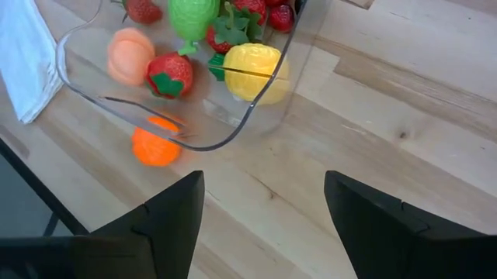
If the strawberry at (169,69) slid steadily leftward across the picture while the yellow fruit at (251,57) stayed put, would their side-to-side gap shrink at first?
no
Suppose the picture were reflected as in a mirror. Where would the gripper sit relative to the strawberry at (169,69), left or right?
left
